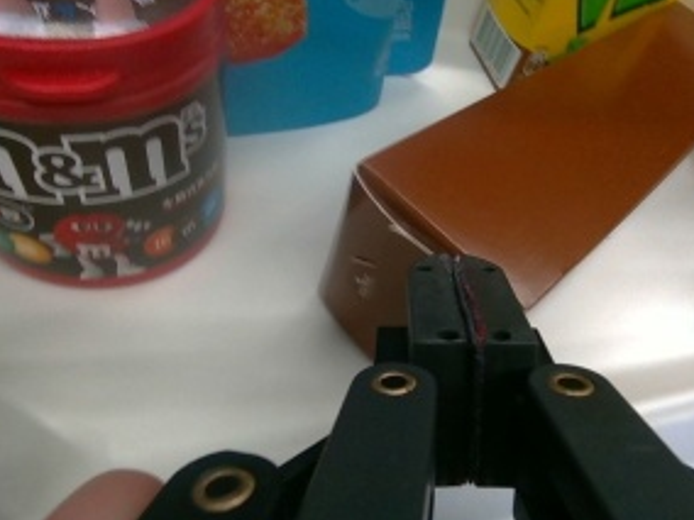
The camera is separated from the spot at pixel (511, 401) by 0.07 m.
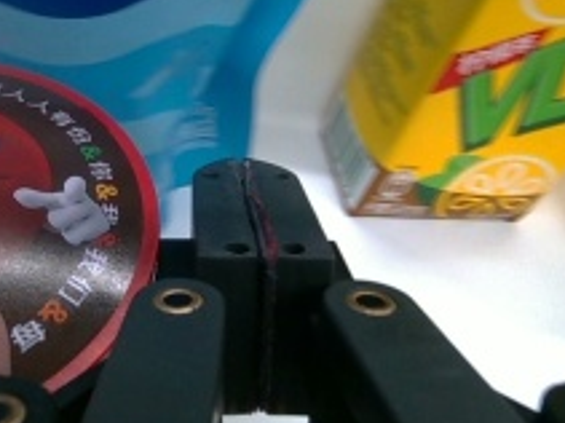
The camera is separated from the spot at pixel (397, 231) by 0.20 m.
